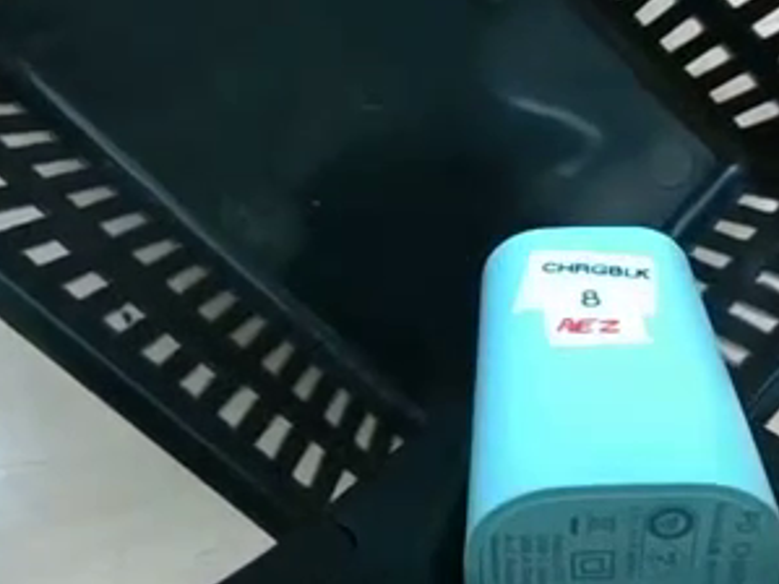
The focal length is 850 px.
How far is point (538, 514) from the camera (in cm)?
7.3
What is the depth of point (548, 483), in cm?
7.3
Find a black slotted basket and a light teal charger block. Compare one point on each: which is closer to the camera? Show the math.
Black slotted basket: at (303, 105), depth ≈ 16.7 cm
Light teal charger block: at (616, 467), depth ≈ 7.4 cm
Comparison: 7.4 < 16.7
Closer to the camera: light teal charger block
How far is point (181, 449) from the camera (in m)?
0.12
